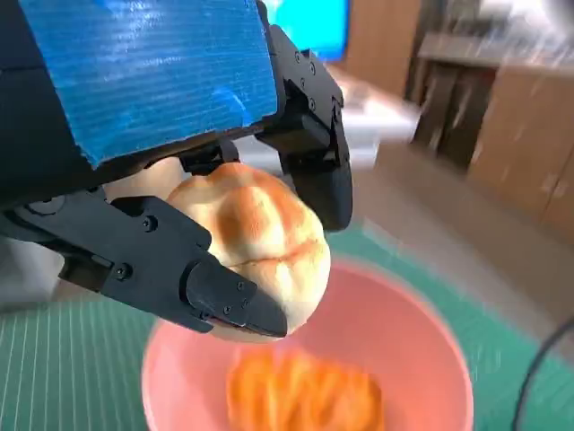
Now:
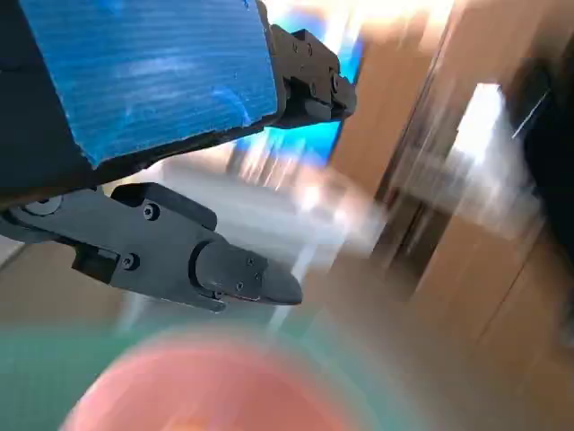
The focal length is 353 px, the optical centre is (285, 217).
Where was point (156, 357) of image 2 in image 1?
hidden
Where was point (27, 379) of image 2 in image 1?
[123, 328]
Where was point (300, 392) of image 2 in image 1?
[370, 278]
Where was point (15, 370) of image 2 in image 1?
[111, 323]
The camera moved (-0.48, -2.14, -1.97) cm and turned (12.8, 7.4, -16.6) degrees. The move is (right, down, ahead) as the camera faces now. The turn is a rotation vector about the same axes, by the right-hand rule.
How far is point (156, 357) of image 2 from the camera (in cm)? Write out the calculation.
Same point in image 1: hidden, so can't triangulate
Depth ≈ 26.1 cm
